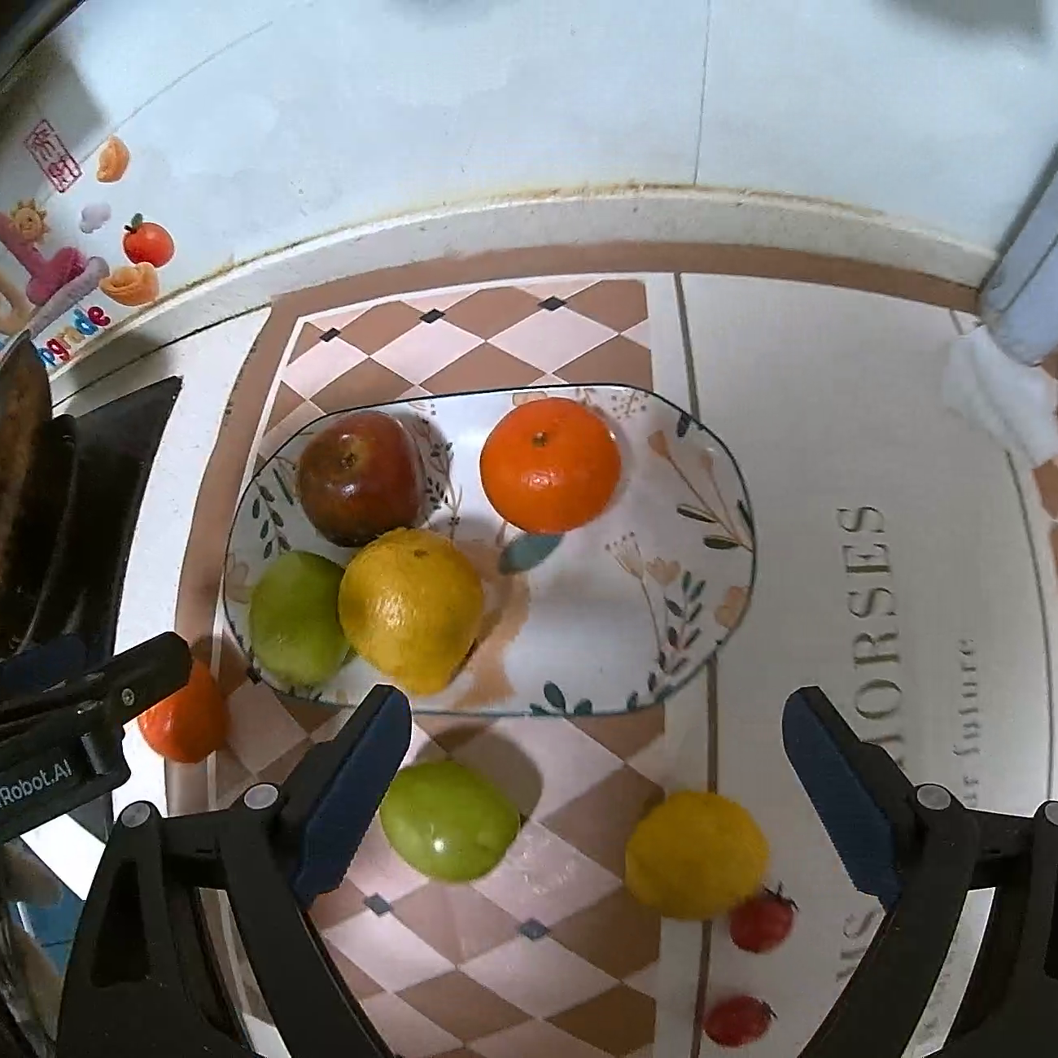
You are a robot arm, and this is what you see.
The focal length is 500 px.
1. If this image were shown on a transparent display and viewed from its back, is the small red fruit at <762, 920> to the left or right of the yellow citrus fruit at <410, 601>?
Left
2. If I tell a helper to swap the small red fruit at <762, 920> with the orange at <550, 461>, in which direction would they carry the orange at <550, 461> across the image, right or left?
Right
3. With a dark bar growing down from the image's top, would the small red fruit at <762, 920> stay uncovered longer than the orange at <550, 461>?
Yes
